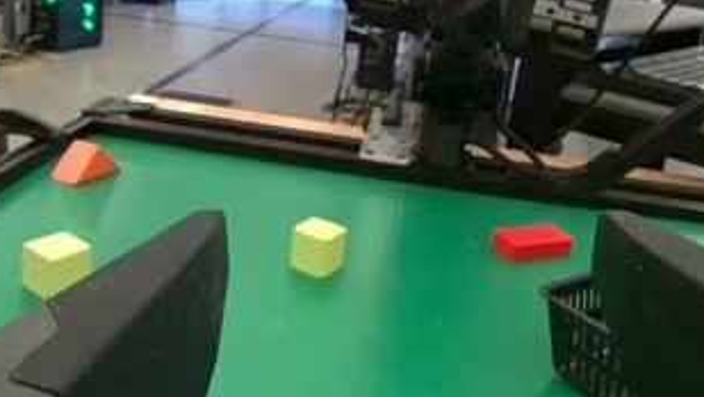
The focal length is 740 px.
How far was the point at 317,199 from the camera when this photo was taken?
0.668m

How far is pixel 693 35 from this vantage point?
128.7cm

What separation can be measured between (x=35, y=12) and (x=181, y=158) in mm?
4343

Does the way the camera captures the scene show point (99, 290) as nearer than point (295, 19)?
Yes

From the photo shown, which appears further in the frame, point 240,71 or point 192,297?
point 240,71

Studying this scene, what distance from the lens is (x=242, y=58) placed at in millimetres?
4471

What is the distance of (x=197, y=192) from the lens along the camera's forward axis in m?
0.652

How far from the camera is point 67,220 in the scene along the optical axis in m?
0.569

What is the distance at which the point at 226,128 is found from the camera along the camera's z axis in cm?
80.7

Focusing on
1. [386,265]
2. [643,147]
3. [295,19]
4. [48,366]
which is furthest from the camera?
[295,19]

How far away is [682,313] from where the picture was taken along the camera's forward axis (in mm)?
84

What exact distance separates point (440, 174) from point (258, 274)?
0.269 m

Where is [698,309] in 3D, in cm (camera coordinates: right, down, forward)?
(3.7, 1.2, 8.1)

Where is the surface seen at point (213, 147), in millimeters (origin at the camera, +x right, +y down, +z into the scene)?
(-143, -53, 753)

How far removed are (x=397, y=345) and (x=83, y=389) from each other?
0.413 m

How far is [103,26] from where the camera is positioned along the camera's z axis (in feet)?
16.471

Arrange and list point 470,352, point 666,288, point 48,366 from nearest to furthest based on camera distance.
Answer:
point 48,366, point 666,288, point 470,352

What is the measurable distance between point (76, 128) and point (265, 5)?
16.252ft

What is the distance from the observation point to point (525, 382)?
0.447 meters

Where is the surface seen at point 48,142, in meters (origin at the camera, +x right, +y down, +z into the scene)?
(-0.283, -0.052, 0.681)

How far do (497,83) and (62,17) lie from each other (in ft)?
14.586

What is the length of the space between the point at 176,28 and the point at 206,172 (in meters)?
4.681
